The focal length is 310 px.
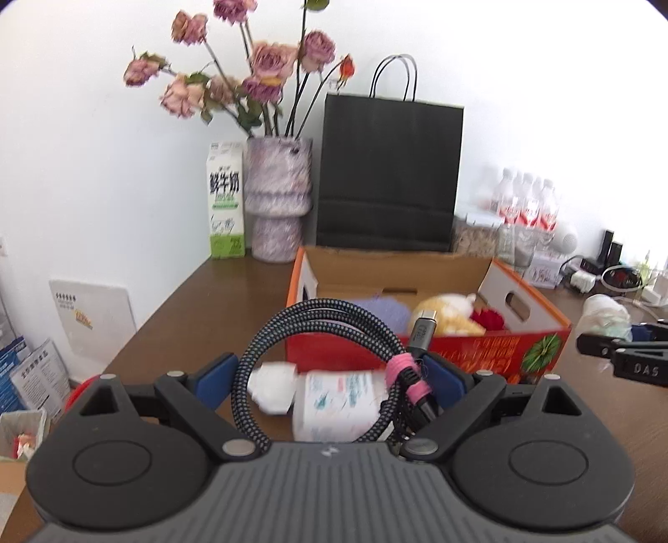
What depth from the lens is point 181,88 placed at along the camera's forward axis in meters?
0.376

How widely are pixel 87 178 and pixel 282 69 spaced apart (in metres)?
0.678

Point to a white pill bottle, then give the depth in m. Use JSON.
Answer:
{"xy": [334, 403], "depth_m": 0.234}

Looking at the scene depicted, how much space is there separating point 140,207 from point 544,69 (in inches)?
43.09

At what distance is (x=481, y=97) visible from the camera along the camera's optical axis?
0.553 metres

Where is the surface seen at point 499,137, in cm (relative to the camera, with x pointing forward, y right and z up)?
(58.6, 38.8, 32.7)

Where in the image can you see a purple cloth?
[386,311]

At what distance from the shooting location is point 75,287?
0.799 metres

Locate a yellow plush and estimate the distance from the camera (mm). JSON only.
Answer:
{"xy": [449, 315], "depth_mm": 340}

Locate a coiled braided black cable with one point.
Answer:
(318, 326)

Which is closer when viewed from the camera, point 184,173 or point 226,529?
point 226,529

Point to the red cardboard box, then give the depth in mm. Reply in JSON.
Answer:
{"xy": [468, 351], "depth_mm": 287}

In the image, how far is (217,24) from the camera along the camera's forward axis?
502 mm

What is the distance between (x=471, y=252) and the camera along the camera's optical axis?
0.585 m

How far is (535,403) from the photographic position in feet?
0.226

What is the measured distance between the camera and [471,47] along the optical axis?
1.652ft

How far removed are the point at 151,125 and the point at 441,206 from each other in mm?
693

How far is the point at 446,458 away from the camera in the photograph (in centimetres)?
5.8

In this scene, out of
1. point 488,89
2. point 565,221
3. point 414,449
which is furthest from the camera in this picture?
point 565,221

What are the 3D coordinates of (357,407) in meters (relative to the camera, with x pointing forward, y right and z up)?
(0.230, 0.020, -0.100)

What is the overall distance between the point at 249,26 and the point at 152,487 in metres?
0.778

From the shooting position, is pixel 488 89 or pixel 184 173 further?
pixel 184 173
